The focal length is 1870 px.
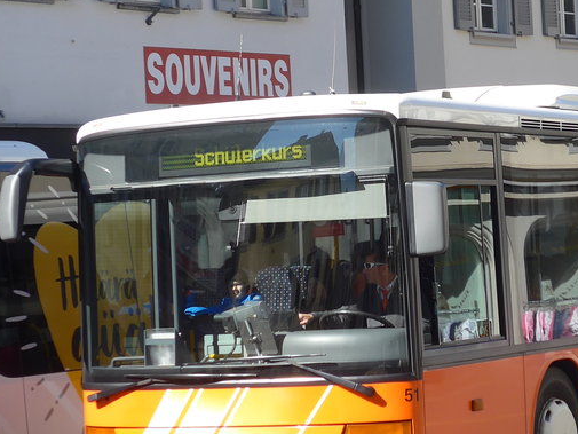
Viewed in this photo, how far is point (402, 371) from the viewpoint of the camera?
10.9m

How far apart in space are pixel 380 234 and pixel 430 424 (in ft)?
3.84

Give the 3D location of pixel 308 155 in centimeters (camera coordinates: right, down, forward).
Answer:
(12, -37, 1111)

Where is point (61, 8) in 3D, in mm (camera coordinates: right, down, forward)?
(-2604, -2390, 21659)

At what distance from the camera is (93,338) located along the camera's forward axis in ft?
39.1

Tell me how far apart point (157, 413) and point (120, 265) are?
0.95 metres

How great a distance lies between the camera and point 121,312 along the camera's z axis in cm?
1172

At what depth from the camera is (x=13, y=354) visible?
14.4 meters

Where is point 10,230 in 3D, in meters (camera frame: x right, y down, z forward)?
(-1.69, 0.08, 11.58)

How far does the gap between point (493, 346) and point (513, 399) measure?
0.41m

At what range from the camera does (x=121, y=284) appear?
11701 mm

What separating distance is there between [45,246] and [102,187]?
2870mm

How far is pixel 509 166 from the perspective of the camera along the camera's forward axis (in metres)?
12.2

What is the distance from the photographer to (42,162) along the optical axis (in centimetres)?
1200

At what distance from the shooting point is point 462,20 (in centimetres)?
2787

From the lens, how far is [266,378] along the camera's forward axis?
11.1m

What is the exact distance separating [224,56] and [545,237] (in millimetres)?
11480
